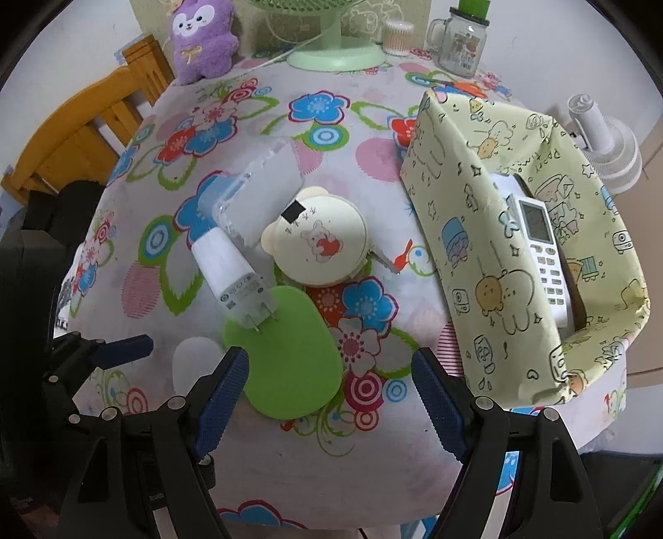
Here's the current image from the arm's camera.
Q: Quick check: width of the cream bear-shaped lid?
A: Approx. 7.3 centimetres
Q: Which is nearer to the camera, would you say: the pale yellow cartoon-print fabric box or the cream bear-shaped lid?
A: The pale yellow cartoon-print fabric box
